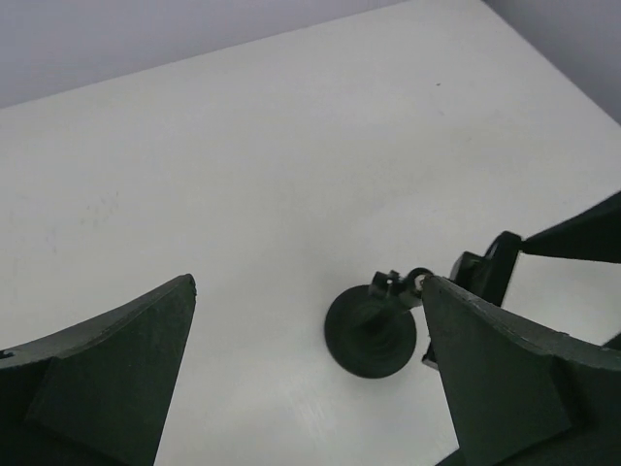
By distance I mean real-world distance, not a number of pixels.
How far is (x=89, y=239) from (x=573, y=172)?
724 mm

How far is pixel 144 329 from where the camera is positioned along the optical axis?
0.104m

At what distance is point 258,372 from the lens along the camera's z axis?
16.99 inches

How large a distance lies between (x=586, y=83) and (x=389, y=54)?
39.0 cm

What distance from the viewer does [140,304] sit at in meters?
0.110

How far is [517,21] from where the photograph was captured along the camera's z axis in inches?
31.48

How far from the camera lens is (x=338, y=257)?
0.503 m

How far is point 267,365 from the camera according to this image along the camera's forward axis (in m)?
0.436

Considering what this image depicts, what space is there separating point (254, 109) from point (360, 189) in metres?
0.217

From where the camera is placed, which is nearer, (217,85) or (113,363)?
(113,363)

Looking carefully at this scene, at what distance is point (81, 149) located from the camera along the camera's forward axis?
21.45 inches

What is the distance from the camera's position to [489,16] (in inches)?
30.35

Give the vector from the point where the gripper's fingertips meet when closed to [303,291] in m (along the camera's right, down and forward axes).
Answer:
(-0.010, 0.049, 0.329)

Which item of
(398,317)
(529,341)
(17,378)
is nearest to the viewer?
(17,378)

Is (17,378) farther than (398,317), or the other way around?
(398,317)

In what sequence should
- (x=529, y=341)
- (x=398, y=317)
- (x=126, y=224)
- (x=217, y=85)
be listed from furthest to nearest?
(x=217, y=85)
(x=126, y=224)
(x=398, y=317)
(x=529, y=341)

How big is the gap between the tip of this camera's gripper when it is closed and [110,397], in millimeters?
79

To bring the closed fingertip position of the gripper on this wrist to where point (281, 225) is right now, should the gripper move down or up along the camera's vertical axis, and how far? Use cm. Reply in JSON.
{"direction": "up", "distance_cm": 3.5}

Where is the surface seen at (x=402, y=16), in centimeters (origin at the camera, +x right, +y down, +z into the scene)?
(17.7, -43.8, 74.5)

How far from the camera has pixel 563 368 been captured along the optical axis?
6.5 centimetres

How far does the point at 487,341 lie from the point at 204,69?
0.662 m

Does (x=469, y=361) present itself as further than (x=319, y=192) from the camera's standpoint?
No

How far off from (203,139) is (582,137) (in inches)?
24.78

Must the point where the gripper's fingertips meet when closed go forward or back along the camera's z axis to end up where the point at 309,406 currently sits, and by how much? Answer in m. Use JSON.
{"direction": "forward", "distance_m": 0.271}

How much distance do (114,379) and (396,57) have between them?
2.394 ft

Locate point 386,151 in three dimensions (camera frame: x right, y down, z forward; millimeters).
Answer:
(115, -135, 590)

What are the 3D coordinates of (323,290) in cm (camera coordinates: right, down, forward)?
(1.4, 6.5, 48.1)
